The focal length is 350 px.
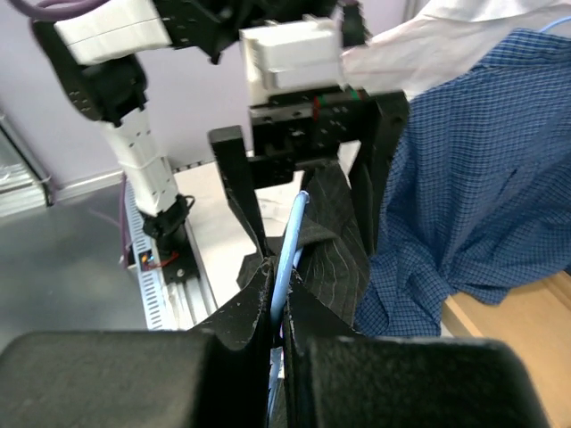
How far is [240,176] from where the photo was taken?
0.758 feet

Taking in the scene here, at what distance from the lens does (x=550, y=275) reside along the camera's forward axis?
62.1 cm

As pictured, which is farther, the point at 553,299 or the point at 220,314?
the point at 553,299

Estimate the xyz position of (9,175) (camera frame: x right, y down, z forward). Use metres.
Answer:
(-0.723, -0.110, 0.904)

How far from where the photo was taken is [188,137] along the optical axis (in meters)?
0.935

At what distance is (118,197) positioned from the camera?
2.819 ft

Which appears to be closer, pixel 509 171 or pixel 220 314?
pixel 220 314

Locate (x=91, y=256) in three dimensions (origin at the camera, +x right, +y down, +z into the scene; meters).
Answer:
(-0.417, 0.085, 0.746)

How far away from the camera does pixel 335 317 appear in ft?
0.286

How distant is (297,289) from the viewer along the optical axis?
0.353 feet

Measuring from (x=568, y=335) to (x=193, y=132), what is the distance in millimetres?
916

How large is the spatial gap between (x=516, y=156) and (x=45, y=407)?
1.809 feet

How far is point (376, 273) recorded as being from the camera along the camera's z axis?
66.2 centimetres

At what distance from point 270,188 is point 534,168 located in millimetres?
536

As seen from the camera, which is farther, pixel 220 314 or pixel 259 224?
pixel 259 224

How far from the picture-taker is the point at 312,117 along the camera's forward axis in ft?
0.746

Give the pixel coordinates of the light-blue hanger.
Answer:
(291, 241)

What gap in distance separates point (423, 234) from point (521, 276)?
0.193 metres
